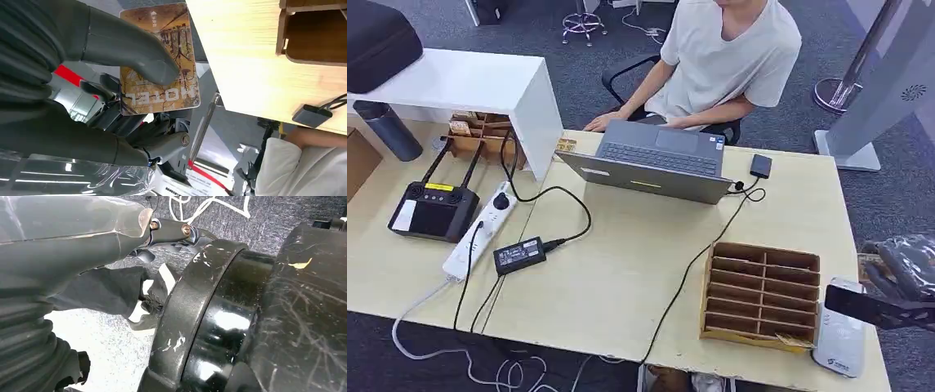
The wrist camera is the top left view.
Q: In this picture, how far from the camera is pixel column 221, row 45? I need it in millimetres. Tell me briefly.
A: Looks like 320 mm.
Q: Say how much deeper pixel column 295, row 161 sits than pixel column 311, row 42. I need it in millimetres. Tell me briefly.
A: About 508 mm further away.
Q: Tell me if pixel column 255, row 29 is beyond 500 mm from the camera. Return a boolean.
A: False
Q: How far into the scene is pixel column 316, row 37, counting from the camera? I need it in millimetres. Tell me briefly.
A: It's about 123 mm away.
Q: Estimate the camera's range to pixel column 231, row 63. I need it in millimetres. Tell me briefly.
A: Depth: 352 mm.
